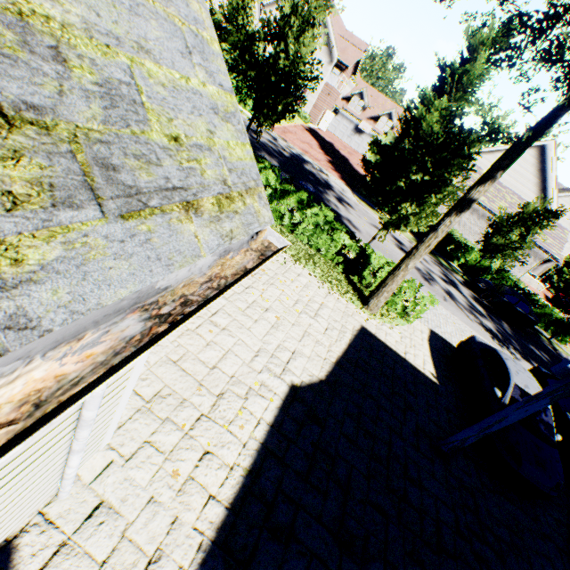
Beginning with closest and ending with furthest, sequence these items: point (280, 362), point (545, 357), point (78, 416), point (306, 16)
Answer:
point (78, 416) < point (280, 362) < point (306, 16) < point (545, 357)

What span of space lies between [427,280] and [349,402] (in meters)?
13.0

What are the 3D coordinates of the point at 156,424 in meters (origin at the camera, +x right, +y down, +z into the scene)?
(-1.82, 1.97, 4.02)

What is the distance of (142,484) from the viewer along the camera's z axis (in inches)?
137

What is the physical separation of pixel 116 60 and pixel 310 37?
45.3 feet

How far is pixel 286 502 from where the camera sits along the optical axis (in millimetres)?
4164

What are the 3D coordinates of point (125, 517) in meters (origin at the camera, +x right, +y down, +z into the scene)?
(-1.79, 2.60, 3.20)

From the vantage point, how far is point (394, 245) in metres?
19.0

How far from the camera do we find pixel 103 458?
136 inches

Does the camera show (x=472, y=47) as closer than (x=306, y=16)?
No

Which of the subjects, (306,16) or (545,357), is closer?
(306,16)

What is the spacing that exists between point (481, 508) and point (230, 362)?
6.21 m

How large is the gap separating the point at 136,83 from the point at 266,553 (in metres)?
4.93

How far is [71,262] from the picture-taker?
929mm

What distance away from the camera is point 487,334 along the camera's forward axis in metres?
15.4

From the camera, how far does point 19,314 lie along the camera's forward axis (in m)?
0.79

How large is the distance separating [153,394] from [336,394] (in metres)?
3.75

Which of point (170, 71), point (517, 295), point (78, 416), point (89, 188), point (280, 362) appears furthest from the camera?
point (517, 295)

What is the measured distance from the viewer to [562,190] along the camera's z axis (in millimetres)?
38125

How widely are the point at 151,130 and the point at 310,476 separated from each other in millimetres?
5168

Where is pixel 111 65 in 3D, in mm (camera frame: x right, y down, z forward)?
(-717, -909, 1180)

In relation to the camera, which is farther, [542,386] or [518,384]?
[542,386]

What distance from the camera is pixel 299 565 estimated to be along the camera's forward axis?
12.2 ft
